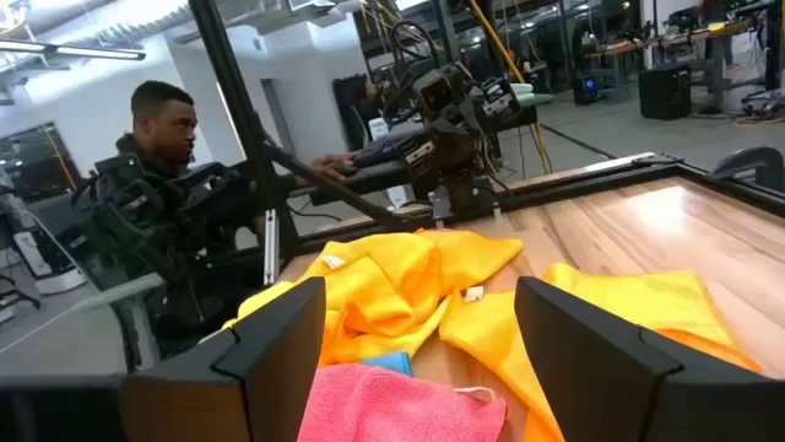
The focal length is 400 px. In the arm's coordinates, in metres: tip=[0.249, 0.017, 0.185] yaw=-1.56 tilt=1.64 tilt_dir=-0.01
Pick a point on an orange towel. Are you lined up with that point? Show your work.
Orange towel: pixel (660, 301)
Where the gripper would land if it went straight down: below the image
Error right in the image ≈ 0.214 m
Error up in the image ≈ 0.254 m
Image right, in the arm's axes = (cos(yaw), sin(yaw)) = (cos(-1.56), sin(-1.56)) = (0.011, -1.000)
Image up, in the arm's axes = (-sin(yaw), cos(yaw)) = (1.000, 0.011)
Move = error right · image right + error up · image up = 0.214 · (0.011, -1.000) + 0.254 · (1.000, 0.011) = (0.256, -0.211) m
New position = tip + move = (0.249, 0.017) + (0.256, -0.211) = (0.505, -0.194) m
Length of the move = √(0.256² + (-0.211)²) = 0.332 m
Lined up (within 0.02 m)? 0.332 ≥ 0.02, so no
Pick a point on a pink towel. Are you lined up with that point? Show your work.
Pink towel: pixel (372, 405)
Where the gripper would land if it went straight down: below the image
Error right in the image ≈ -0.069 m
Error up in the image ≈ 0.160 m
Image right, in the arm's axes = (cos(yaw), sin(yaw)) = (cos(-1.56), sin(-1.56)) = (0.011, -1.000)
Image up, in the arm's axes = (-sin(yaw), cos(yaw)) = (1.000, 0.011)
Move = error right · image right + error up · image up = -0.069 · (0.011, -1.000) + 0.160 · (1.000, 0.011) = (0.159, 0.071) m
New position = tip + move = (0.249, 0.017) + (0.159, 0.071) = (0.408, 0.088) m
Length of the move = √(0.159² + 0.071²) = 0.174 m
Lined up (within 0.02 m)? 0.174 ≥ 0.02, so no
